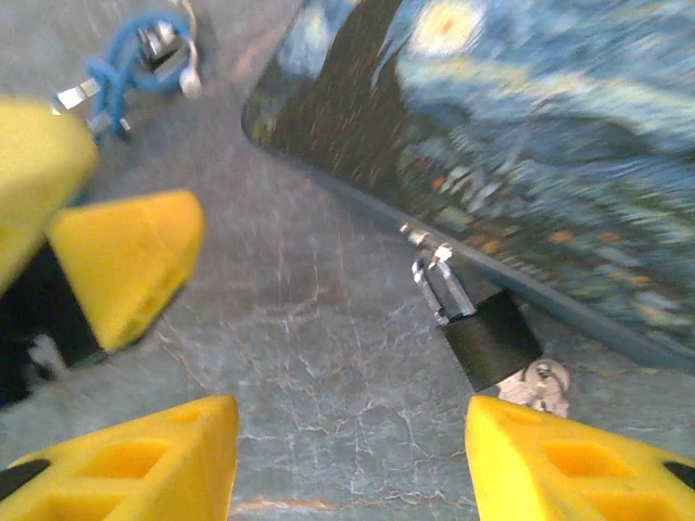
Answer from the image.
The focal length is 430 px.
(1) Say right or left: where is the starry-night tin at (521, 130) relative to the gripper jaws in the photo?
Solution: right
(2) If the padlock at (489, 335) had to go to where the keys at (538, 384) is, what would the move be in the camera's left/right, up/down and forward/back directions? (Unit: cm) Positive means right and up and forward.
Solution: [+2.0, -2.0, +0.4]
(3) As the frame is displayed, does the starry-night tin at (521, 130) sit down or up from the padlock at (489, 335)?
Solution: up
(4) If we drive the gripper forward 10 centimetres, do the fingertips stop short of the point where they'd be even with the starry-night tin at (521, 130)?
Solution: No.
